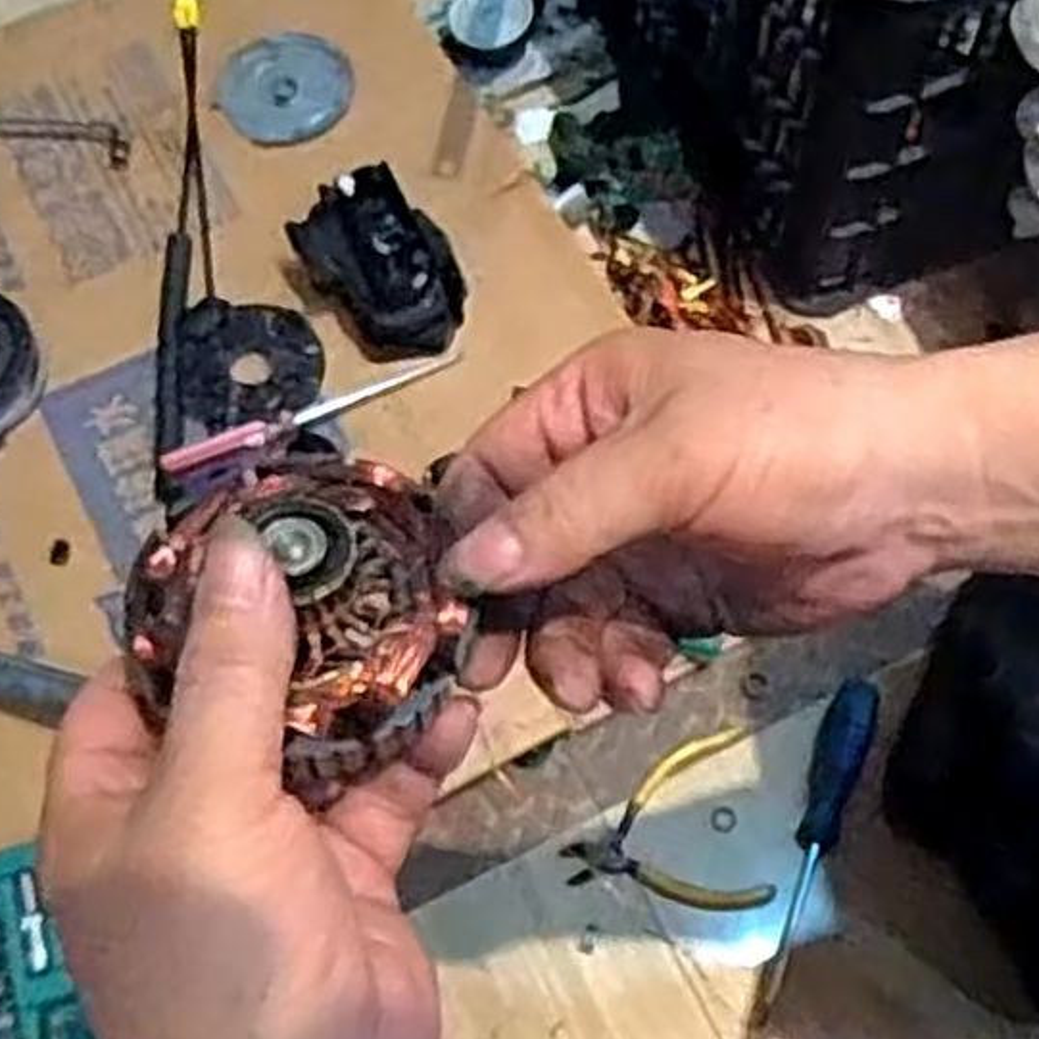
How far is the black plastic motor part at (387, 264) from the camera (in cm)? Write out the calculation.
Edges: (318, 190), (451, 348)
True span across the line of sight ≈ 13.7 cm
Span in the image = sqrt((451 - 318)^2 + (348 - 190)^2) = 207 px
Focal length ≈ 1340 px
Distance from the camera = focal length * true span / span in the image = 1340 * 13.7 / 207 = 88.7 cm
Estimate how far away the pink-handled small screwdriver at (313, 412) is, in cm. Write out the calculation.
Edges: (159, 469), (458, 362)
True span across the line of sight ≈ 20.2 cm
Span in the image = sqrt((458 - 159)^2 + (469 - 362)^2) = 318 px
Distance from the camera = focal length * true span / span in the image = 1340 * 20.2 / 318 = 85.1 cm
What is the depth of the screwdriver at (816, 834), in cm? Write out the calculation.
Edges: (866, 677), (750, 1027)
True span across the line of sight ≈ 20.7 cm
Span in the image = sqrt((866 - 750)^2 + (1027 - 677)^2) = 369 px
Distance from the camera = focal length * true span / span in the image = 1340 * 20.7 / 369 = 75.2 cm
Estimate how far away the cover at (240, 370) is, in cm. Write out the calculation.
Edges: (174, 369), (325, 369)
True span across the line of sight ≈ 9.8 cm
Span in the image = 325 - 174 = 151 px
Distance from the camera = focal length * true span / span in the image = 1340 * 9.8 / 151 = 87.0 cm
